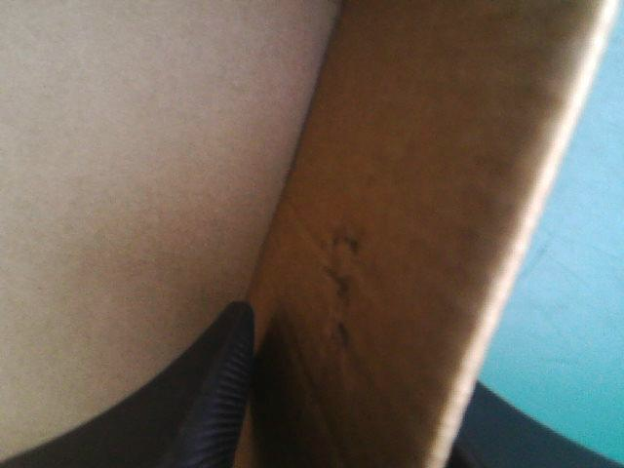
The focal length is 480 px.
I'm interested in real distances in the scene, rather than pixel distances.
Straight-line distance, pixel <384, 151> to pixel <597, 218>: 12 cm.
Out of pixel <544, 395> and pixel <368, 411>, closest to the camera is pixel <368, 411>.
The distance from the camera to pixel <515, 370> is 18 cm.
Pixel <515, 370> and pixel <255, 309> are 10 cm apart.
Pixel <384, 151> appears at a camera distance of 8 cm.
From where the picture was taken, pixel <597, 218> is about 17 cm away.
